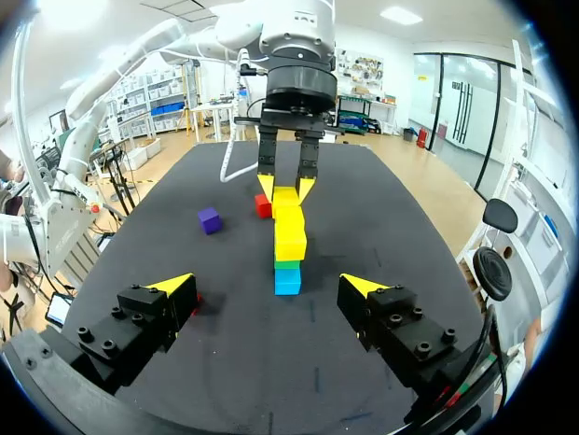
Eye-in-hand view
Along the camera's viewing axis, pixel column 186, row 242 is 29.6 cm out.
Pixel column 165, row 309 is at a depth of 6.3 cm.
Comparing pixel column 418, row 315 with pixel column 243, row 177, the object at greater depth is pixel column 243, row 177.
Taking depth into account, pixel column 281, row 248 and pixel column 417, row 74 are 536.3 cm apart.
